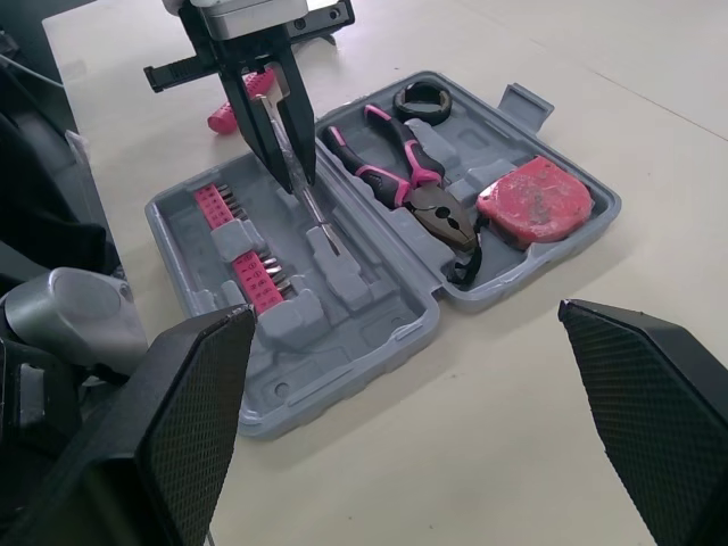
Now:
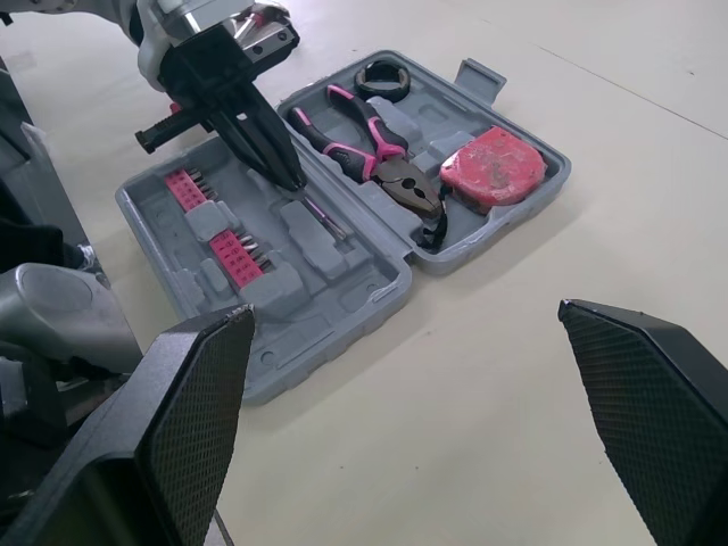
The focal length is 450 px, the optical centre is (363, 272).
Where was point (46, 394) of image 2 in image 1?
[64, 404]
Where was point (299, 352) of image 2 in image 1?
[314, 388]
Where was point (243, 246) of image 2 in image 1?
[266, 269]
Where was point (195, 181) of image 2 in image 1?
[224, 198]
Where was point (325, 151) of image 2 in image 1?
[358, 173]
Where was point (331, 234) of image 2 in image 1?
[357, 262]
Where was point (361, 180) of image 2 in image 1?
[392, 206]
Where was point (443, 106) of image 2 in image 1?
[484, 131]
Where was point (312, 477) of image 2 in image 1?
[317, 525]
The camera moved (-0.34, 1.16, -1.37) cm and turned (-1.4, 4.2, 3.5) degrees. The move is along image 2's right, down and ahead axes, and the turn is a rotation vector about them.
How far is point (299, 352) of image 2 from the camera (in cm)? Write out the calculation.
Same point in image 1: (314, 388)
Lens distortion: small
With the camera's turn undone = (314, 388) rotated by (1.4, -4.2, -3.5) degrees = (288, 381)
Disparity in y = 381 − 352 = 29 px
Pixels from centre = 381 − 272 = 109 px
Depth = (focal length × move down − pixels from centre × move ahead) / disparity = (450 × 1.16 − 109 × (-1.37)) / 29 = (522 − (-149.33)) / 29 = 671.33 / 29 = 23.1 cm
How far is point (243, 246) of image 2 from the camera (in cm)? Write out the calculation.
Same point in image 1: (266, 269)
Lens distortion: small
With the camera's turn undone = (266, 269) rotated by (1.4, -4.2, -3.5) degrees = (231, 265)
Disparity in y = 265 − 246 = 19 px
Pixels from centre = 265 − 272 = -7 px
Depth = (focal length × move down − pixels from centre × move ahead) / disparity = (450 × 1.16 − (-7) × (-1.37)) / 19 = (522 − 9.59) / 19 = 512.41 / 19 = 27.0 cm
